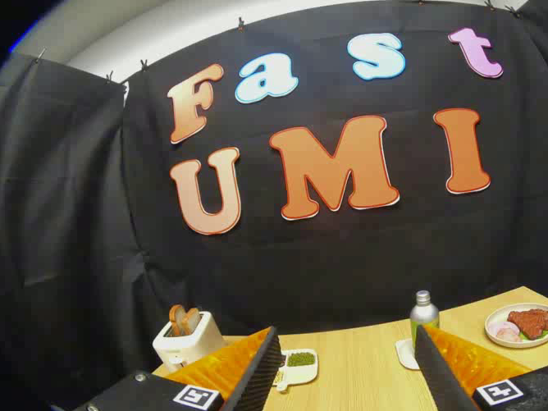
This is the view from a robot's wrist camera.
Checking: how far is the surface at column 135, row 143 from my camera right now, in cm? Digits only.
100
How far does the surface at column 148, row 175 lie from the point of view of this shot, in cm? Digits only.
97
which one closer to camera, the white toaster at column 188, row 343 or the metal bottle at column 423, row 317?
metal bottle
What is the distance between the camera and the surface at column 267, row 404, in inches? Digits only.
15
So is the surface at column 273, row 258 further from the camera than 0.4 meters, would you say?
Yes
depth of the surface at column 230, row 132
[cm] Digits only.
86
